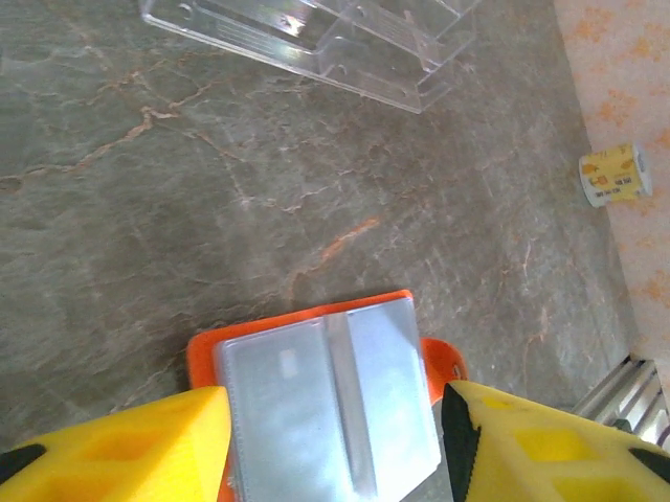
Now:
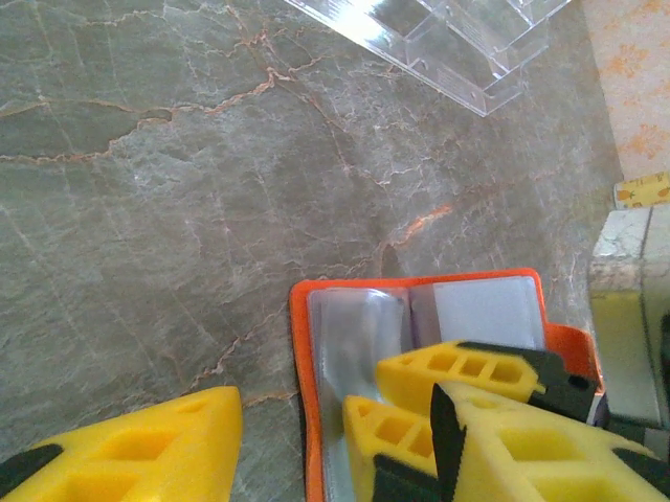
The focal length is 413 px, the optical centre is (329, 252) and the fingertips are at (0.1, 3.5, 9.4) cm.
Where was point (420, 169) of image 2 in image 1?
[338, 185]
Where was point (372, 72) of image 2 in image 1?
[276, 89]
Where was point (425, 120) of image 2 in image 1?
[345, 130]
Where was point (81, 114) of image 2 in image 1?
out of view
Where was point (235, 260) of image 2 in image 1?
[109, 325]
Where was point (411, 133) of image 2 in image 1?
[328, 147]
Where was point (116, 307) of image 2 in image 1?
out of view
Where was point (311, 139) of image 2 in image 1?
[200, 177]
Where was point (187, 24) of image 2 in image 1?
[35, 76]
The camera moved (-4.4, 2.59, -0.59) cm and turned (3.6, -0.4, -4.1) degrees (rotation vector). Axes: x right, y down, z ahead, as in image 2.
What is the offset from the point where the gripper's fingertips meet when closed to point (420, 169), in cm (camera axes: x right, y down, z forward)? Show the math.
In image 1: (338, 185)
Lens distortion: small
Without the rotation = (338, 185) rotated by (-3.6, 0.4, 4.1) degrees = (345, 212)
Parallax in x = 345 − 420 = -75 px
Pixels from centre = 345 − 329 = 16 px
Depth = (focal length × move right − pixels from centre × move ahead) ÷ parallax = (413 × (-4.4) − 16 × (-0.59)) ÷ (-75) = (-1817.2 − (-9.44)) ÷ (-75) = -1807.76 ÷ (-75) = 24.1 cm
Right of the camera = (x − centre x) × depth ÷ focal length = (420 − 329) × 24.1 ÷ 413 = 5.3 cm
Down from the camera = (y − centre y) × depth ÷ focal length = (169 − 252) × 24.1 ÷ 413 = -4.8 cm
From the fingertips = (right, down, depth) − fingertips = (5.3, -4.8, 24.1) − (0.1, 3.5, 9.4) = (5.2, -8.3, 14.7) cm
Between the fingers? no
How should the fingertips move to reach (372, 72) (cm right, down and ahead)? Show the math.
In image 1: (276, 89)
Lens distortion: small
Without the rotation = (276, 89) rotated by (-3.6, 0.4, 4.1) degrees = (291, 115)
Parallax in x = 291 − 372 = -81 px
Pixels from centre = 291 − 329 = -38 px
Depth = (focal length × move right − pixels from centre × move ahead) ÷ parallax = (413 × (-4.4) − (-38) × (-0.59)) ÷ (-81) = (-1817.2 − 22.42) ÷ (-81) = -1839.62 ÷ (-81) = 22.7 cm
Right of the camera = (x − centre x) × depth ÷ focal length = (372 − 329) × 22.7 ÷ 413 = 2.4 cm
Down from the camera = (y − centre y) × depth ÷ focal length = (72 − 252) × 22.7 ÷ 413 = -9.9 cm
From the fingertips = (right, down, depth) − fingertips = (2.4, -9.9, 22.7) − (0.1, 3.5, 9.4) = (2.3, -13.4, 13.3) cm
Between the fingers? no
